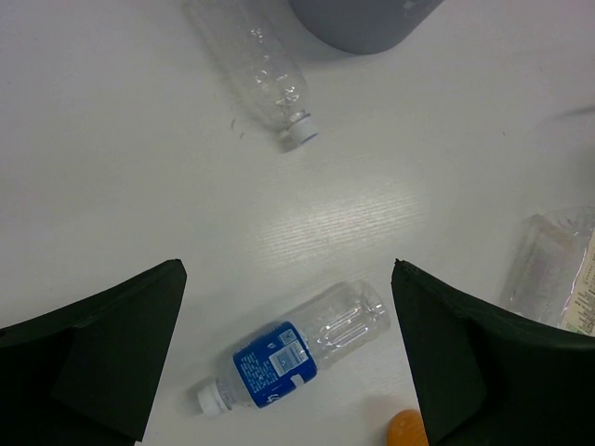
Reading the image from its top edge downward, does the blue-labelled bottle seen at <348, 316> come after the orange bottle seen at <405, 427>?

no

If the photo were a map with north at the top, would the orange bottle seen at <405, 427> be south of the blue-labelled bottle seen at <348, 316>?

yes

